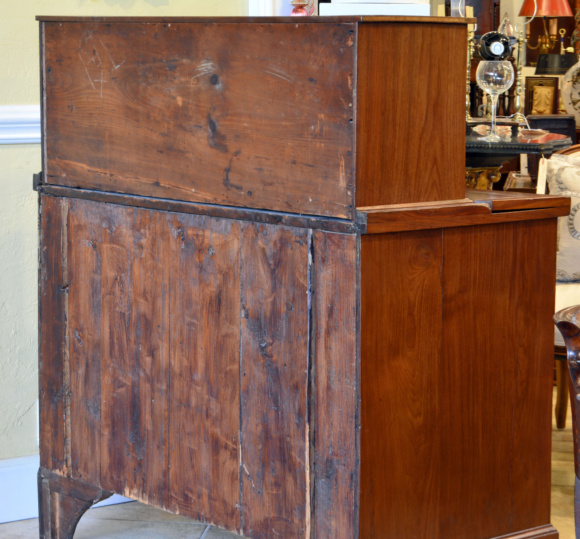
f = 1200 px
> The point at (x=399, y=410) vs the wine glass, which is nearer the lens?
The point at (x=399, y=410), by the look of it.
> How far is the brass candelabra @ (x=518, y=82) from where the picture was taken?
Its depth is about 13.3 ft.
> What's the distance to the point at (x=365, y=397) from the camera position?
Roughly 8.5 ft.
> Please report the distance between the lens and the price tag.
Around 13.3 ft.
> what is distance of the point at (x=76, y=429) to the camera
10.1 ft.
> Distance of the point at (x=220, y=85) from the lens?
Depth: 8.9 ft.
